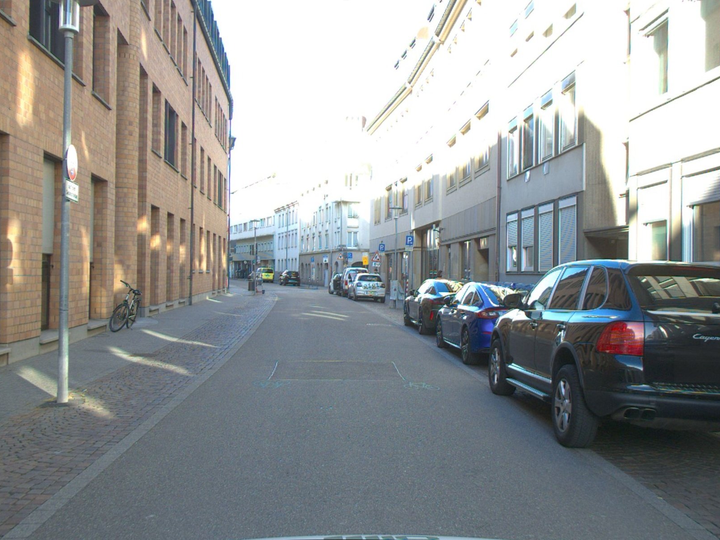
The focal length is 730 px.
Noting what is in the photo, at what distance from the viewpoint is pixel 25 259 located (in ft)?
38.9

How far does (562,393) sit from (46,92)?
1035cm

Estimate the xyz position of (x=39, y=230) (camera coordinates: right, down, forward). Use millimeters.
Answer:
(-5550, -648, 12452)

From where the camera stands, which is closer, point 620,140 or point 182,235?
point 620,140

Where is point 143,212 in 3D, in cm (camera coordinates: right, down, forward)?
(-672, -171, 2238)

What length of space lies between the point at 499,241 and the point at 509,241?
2.53ft

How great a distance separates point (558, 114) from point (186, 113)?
17311 mm

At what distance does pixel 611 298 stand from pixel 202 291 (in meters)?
31.3

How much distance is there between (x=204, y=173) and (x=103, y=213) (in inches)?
780

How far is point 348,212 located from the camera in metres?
69.4

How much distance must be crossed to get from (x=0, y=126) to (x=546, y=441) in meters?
8.97

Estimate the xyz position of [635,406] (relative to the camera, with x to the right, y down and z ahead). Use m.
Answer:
(2.23, 1.06, 5.95)

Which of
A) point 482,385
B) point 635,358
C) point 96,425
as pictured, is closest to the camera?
point 635,358

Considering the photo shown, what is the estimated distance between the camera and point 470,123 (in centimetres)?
2799

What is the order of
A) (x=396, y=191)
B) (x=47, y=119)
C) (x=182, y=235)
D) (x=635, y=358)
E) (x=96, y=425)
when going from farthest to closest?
(x=396, y=191), (x=182, y=235), (x=47, y=119), (x=96, y=425), (x=635, y=358)

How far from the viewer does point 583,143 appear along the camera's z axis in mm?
15858

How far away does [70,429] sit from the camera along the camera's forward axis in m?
7.00

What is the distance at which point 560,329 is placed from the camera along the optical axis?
7213 millimetres

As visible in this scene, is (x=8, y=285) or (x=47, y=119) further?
(x=47, y=119)

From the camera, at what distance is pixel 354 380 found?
10.2 meters

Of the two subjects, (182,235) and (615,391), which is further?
(182,235)

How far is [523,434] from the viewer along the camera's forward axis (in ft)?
23.3

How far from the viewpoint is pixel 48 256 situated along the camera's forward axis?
1405 cm
